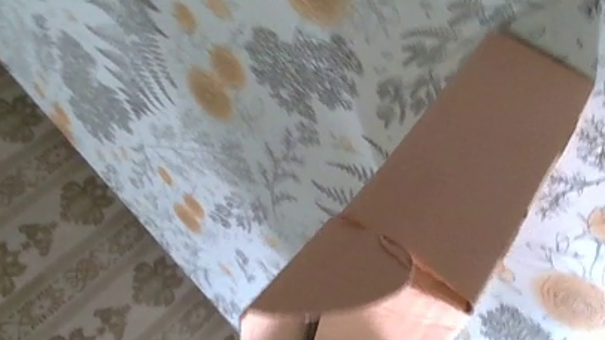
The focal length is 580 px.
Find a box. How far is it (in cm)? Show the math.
Location: (385, 287)
Edges: (354, 200), (473, 304)
Span in the image = √((473 - 354)² + (304 - 200)²) = 158 px
Real span ≈ 4.1 cm
Distance from the camera = focal length · real span / span in the image = 580 · 4.1 / 158 = 15.1 cm
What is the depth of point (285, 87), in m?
0.325
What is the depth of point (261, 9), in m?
0.298
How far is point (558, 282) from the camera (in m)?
0.273
